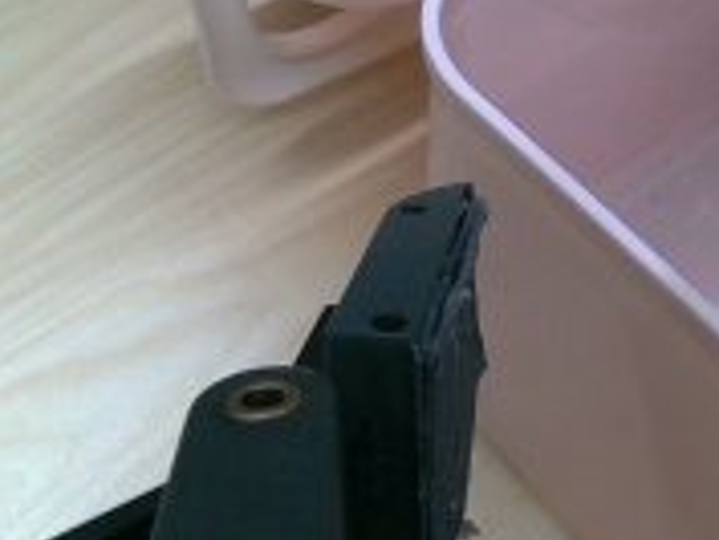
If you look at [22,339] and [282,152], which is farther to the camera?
[282,152]

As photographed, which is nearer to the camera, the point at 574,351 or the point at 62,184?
the point at 574,351

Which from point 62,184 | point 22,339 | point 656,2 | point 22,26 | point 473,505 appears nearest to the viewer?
point 656,2

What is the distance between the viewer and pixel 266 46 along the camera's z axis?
26.3 centimetres

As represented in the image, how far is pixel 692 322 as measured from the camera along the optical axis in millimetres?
118

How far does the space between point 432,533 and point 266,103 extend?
0.217 metres

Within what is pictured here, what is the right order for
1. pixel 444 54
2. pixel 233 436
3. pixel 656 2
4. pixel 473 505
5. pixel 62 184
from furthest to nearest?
pixel 62 184 > pixel 473 505 > pixel 656 2 > pixel 444 54 > pixel 233 436

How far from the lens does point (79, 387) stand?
0.828 feet

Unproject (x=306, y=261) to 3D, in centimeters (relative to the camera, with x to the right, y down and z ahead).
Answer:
(-1.4, -0.3, 27.0)

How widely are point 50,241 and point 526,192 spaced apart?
0.178m

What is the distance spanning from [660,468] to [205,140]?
0.614 feet

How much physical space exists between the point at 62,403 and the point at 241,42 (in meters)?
0.106

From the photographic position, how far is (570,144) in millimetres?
234

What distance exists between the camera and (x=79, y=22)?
321 mm

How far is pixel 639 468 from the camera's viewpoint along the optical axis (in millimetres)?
167

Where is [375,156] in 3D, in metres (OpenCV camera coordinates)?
(0.006, -0.037, 0.289)

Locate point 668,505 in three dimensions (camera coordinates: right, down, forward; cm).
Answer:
(5.9, 4.6, 16.4)

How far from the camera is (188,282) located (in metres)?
0.268

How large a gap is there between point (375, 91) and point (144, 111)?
73 millimetres

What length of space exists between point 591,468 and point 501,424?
35 millimetres

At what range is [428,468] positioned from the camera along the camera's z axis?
0.263 ft

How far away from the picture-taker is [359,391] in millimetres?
79

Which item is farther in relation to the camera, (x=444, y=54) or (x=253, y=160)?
(x=253, y=160)
